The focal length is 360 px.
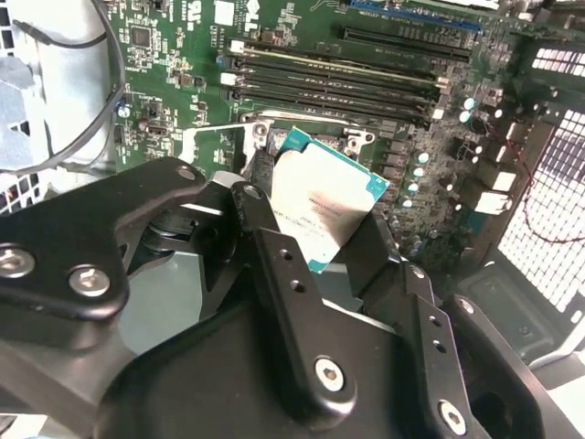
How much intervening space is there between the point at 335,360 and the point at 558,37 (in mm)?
240

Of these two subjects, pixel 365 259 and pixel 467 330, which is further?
pixel 365 259

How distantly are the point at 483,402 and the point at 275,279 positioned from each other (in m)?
0.067

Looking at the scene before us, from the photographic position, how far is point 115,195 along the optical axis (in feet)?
0.273

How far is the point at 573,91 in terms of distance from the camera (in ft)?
0.735

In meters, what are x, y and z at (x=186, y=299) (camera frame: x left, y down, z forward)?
(0.077, 0.061, 0.268)

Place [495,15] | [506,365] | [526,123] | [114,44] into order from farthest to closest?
[526,123] > [114,44] > [495,15] > [506,365]

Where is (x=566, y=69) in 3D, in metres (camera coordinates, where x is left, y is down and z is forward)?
(-0.169, -0.091, 0.220)

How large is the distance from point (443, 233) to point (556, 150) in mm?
112

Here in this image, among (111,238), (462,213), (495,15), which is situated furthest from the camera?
(462,213)

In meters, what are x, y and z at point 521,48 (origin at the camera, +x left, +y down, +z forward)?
(-0.164, -0.120, 0.254)

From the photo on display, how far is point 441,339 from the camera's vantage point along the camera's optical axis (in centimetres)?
8.7

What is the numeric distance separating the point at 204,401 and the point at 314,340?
0.86 inches

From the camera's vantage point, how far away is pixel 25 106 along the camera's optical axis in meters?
0.178

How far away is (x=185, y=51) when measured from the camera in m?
0.245

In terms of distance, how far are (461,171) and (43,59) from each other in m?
0.327

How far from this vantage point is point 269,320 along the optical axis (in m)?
0.072

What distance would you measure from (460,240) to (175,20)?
28.3cm

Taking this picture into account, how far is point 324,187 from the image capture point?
141 mm

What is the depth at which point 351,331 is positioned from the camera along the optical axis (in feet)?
0.277

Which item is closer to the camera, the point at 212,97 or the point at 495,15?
the point at 495,15

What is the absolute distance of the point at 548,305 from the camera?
0.776ft

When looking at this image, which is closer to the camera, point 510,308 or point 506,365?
point 506,365
